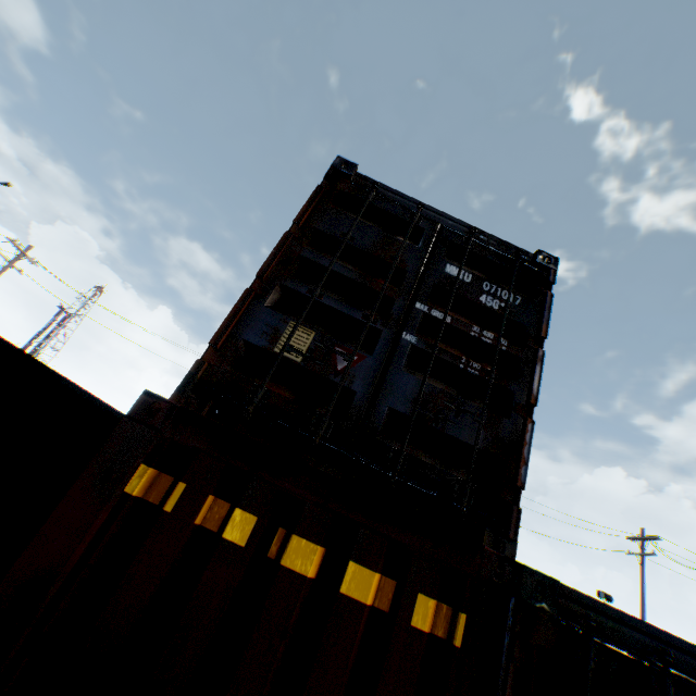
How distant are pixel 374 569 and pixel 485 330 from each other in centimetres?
219

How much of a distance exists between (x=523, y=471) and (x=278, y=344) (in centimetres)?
212

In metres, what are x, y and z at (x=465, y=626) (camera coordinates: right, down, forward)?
(0.68, 1.61, 2.01)

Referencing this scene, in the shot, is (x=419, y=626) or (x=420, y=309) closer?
(x=419, y=626)

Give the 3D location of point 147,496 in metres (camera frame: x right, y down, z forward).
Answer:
(-1.15, 0.85, 1.99)

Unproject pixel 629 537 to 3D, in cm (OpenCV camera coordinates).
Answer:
(1670, 1127, 2067)

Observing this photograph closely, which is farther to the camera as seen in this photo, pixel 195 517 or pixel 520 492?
pixel 520 492

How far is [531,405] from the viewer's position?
293cm

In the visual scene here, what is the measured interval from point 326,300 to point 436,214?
169 centimetres

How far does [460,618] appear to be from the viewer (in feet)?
6.63

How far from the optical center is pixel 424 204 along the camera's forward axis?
366cm

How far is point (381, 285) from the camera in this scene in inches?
126

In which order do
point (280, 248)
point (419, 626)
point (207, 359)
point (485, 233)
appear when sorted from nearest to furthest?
point (419, 626)
point (207, 359)
point (280, 248)
point (485, 233)

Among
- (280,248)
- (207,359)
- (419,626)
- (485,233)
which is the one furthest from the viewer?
(485,233)

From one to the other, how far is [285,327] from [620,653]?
307 cm

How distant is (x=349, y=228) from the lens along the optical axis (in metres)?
3.36

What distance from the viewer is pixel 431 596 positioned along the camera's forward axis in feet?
6.68

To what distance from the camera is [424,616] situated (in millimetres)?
1990

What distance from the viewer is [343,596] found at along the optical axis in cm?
195

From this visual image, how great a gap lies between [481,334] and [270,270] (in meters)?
1.97

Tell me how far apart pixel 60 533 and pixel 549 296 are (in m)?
4.15

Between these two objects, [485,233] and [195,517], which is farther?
[485,233]

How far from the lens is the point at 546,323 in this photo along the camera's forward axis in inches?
130
